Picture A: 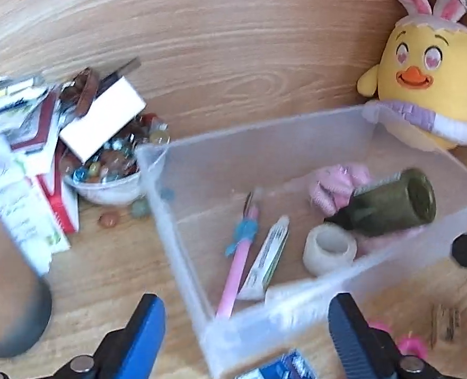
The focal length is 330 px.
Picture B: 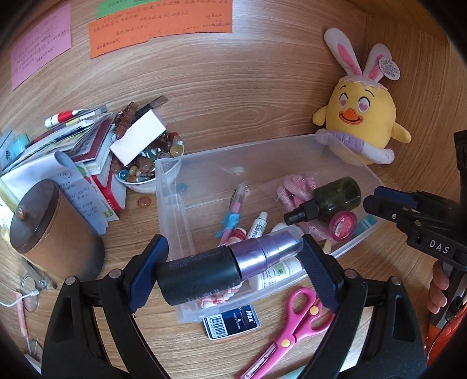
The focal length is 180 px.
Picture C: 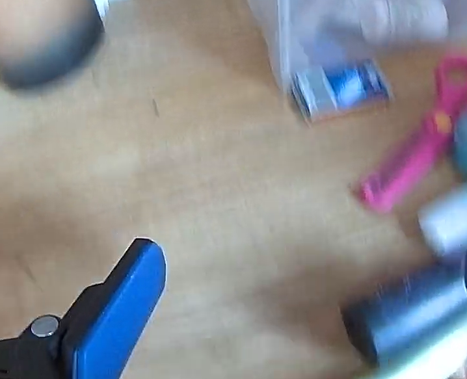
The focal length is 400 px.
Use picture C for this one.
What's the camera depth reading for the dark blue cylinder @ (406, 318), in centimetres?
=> 12.2
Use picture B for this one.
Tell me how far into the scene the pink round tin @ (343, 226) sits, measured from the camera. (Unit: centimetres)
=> 16.0
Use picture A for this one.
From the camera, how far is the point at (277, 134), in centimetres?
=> 28.8
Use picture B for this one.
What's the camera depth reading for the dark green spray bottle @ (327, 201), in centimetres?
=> 17.2
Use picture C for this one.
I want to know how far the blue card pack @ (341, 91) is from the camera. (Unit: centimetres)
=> 20.2
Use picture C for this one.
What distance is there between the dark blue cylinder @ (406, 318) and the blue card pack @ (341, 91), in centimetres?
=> 12.6
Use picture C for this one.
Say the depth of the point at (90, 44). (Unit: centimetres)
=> 24.7
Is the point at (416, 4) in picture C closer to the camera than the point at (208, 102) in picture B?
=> yes
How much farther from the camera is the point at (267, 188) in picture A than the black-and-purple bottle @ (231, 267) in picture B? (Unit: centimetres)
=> 22.8
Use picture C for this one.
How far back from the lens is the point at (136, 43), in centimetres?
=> 25.6
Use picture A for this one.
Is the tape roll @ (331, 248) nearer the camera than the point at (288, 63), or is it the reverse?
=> tape roll @ (331, 248)
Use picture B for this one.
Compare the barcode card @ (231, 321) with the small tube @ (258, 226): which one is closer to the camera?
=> barcode card
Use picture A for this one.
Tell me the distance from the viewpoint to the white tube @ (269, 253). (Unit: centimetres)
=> 24.2
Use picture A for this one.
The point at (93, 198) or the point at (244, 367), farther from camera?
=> point at (93, 198)
